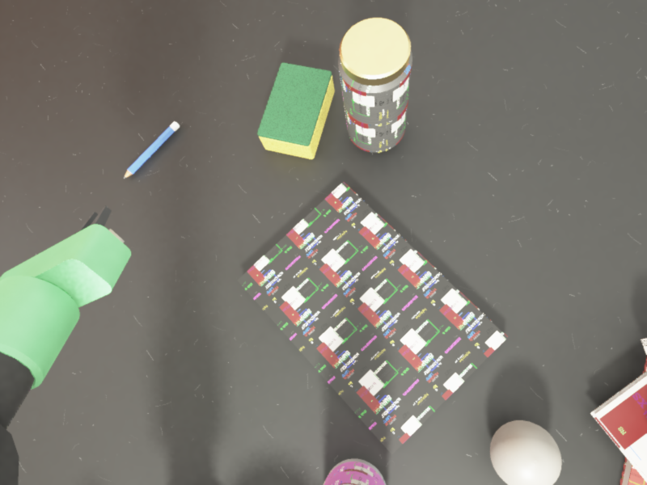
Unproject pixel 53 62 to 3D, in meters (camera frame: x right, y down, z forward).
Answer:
(-0.380, -0.254, 0.649)

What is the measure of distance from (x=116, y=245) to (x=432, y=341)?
1.042ft

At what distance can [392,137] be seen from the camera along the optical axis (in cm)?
52.2

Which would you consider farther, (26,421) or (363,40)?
(26,421)

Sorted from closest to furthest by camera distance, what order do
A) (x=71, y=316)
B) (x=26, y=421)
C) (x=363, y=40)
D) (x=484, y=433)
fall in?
(x=71, y=316) < (x=363, y=40) < (x=484, y=433) < (x=26, y=421)

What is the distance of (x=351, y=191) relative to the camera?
0.53 m

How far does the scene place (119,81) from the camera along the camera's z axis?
62.7 centimetres

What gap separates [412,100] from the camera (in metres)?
0.57

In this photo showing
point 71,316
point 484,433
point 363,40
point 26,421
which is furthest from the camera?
point 26,421

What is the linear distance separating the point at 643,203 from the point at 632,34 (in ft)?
0.71

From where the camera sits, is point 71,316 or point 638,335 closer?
point 71,316

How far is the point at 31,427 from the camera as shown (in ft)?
1.71

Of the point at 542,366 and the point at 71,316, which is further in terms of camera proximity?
the point at 542,366

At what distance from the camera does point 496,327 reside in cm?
47.3

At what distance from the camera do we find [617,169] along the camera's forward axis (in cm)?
51.5

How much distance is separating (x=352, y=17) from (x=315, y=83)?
137 millimetres

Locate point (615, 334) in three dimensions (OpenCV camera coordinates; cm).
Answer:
(30.0, 9.4, 47.2)

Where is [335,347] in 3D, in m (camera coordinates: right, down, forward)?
(0.012, 0.111, 0.488)

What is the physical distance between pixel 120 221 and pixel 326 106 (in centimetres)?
29.3

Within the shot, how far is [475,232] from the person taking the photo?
516 millimetres

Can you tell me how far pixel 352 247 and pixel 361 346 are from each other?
0.11 m

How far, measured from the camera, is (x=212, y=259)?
0.55 meters

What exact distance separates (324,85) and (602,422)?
45.2cm
